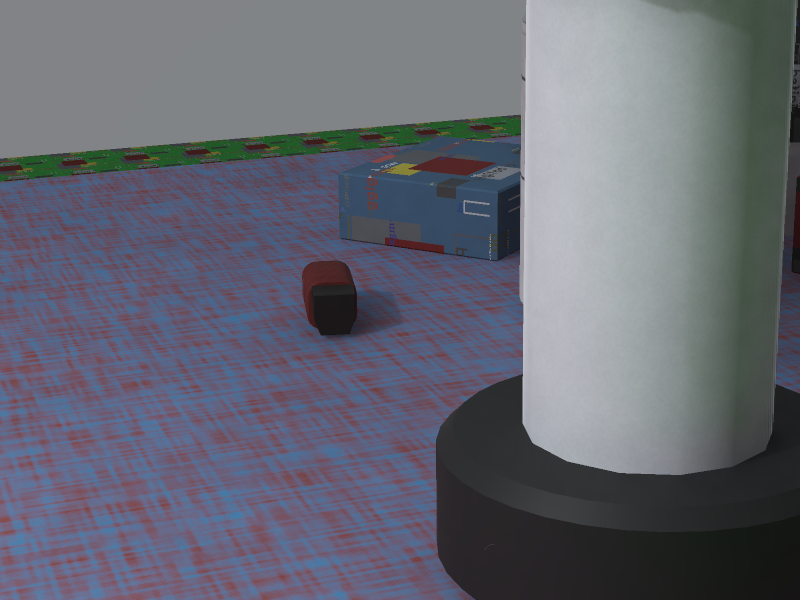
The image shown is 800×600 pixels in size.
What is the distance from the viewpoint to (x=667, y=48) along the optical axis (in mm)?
338

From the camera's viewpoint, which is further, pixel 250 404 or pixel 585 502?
pixel 250 404

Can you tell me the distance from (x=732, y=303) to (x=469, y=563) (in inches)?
3.32

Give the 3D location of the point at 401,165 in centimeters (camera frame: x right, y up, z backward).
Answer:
(0.1, 5.7, -70.0)

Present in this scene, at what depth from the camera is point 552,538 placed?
1.166ft

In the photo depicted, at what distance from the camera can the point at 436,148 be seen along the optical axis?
28.85 inches

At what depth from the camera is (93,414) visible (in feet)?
1.65

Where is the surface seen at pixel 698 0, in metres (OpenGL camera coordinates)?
(0.061, 0.061, -0.335)

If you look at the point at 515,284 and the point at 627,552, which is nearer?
the point at 627,552

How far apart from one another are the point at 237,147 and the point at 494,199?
4630 millimetres

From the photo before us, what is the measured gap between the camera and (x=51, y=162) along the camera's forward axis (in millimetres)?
5050

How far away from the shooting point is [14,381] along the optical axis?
1.749ft

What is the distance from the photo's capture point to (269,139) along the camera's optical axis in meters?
5.34

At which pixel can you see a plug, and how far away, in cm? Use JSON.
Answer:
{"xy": [329, 297], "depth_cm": 56.5}

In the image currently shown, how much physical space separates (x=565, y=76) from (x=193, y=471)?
0.17 metres

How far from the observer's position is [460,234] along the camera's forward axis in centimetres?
66.6

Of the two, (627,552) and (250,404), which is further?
(250,404)

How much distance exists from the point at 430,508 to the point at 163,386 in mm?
128
